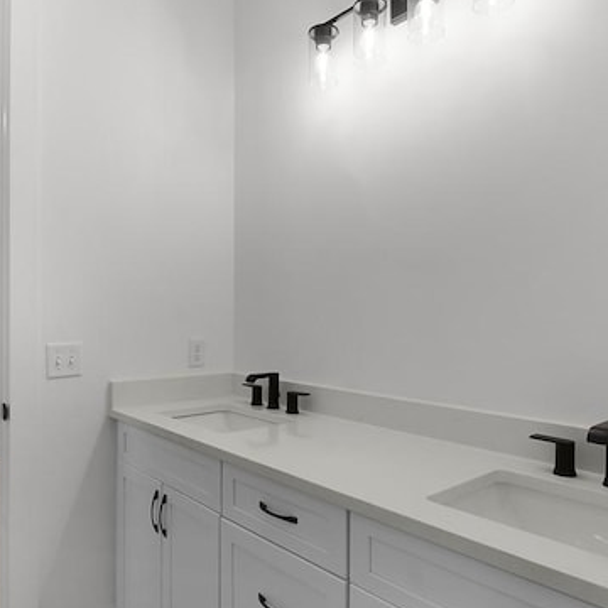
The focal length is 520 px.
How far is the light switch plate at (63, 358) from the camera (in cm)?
178.1
